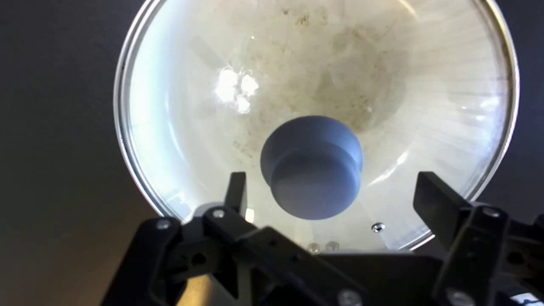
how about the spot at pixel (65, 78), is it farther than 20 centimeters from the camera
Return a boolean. true
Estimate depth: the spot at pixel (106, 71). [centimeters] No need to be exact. Depth: 28 centimeters.
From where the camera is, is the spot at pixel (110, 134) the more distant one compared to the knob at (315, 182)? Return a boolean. true
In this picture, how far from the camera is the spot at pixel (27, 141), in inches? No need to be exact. I'd estimate 13 inches.
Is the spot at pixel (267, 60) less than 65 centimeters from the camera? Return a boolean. true
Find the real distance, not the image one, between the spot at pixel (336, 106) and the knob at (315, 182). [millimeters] I get 128 millimeters.
